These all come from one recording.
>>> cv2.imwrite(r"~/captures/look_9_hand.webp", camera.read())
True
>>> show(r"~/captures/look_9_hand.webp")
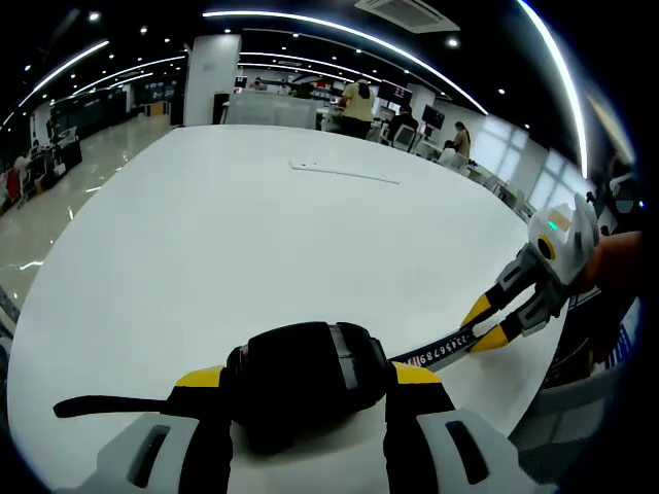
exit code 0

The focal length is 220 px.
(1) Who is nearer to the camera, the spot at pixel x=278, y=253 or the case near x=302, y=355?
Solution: The case near x=302, y=355
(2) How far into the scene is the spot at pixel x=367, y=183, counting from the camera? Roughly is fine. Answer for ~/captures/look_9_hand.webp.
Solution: 45cm
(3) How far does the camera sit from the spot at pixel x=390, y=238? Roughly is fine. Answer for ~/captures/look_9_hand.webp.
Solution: 31cm
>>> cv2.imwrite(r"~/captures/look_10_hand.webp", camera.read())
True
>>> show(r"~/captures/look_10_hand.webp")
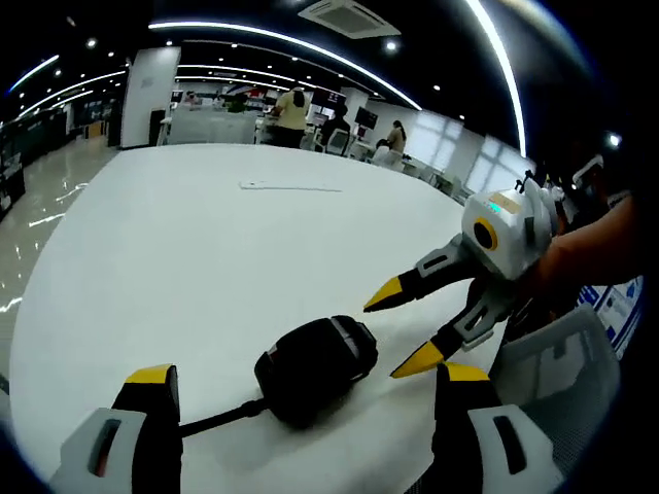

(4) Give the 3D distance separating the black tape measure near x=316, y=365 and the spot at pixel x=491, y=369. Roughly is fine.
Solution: 29cm
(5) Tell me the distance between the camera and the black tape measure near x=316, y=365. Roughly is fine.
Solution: 12cm
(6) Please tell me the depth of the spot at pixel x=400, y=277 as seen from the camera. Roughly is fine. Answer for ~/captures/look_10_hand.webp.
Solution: 22cm
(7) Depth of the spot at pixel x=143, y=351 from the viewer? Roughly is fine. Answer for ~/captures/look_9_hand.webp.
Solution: 12cm
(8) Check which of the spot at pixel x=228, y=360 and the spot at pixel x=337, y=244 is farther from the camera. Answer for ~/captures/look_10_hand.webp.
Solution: The spot at pixel x=337, y=244
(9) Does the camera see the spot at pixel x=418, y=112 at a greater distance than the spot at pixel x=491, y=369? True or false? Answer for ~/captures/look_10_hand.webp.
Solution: True
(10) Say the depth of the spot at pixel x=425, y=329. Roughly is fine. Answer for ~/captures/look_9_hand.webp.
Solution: 20cm
